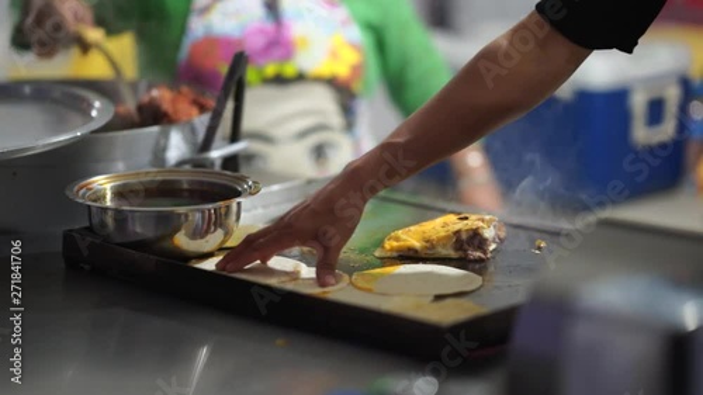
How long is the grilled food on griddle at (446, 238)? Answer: about 0.14 m
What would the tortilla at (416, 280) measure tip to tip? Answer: about 0.14 m
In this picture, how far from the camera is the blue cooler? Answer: about 3.71 m
